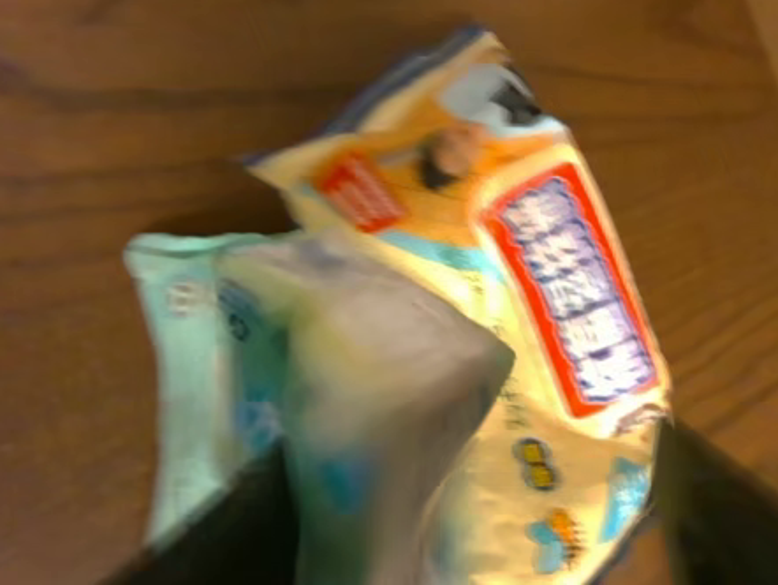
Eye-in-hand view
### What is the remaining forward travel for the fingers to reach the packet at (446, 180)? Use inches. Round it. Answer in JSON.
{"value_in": 4}

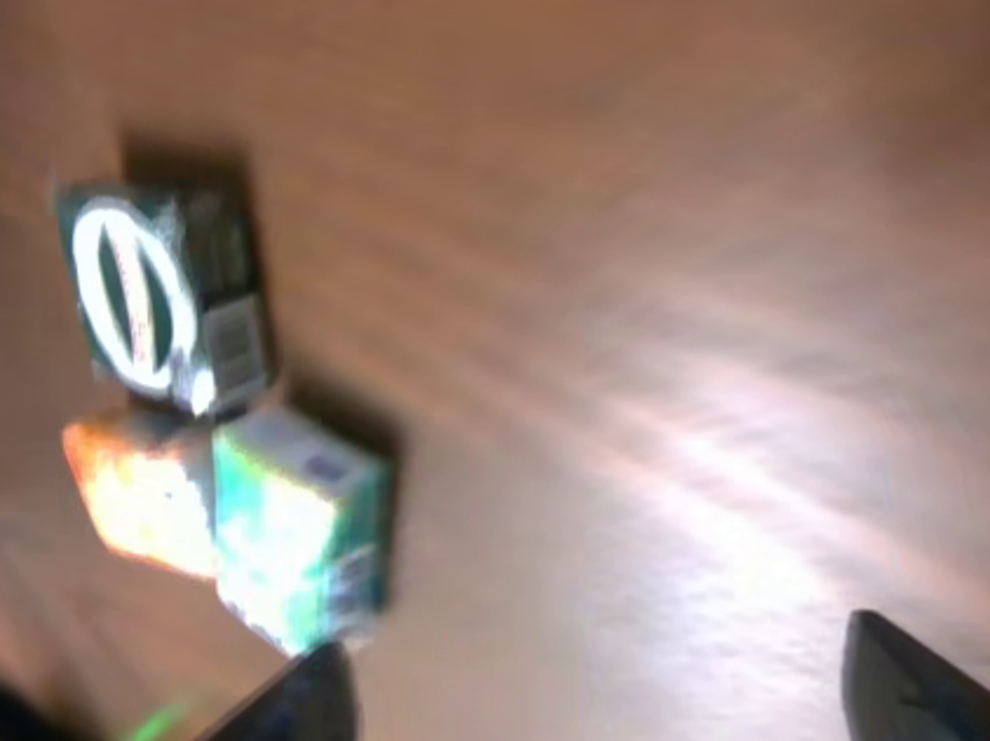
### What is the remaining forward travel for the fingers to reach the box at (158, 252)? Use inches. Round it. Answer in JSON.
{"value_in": 6}

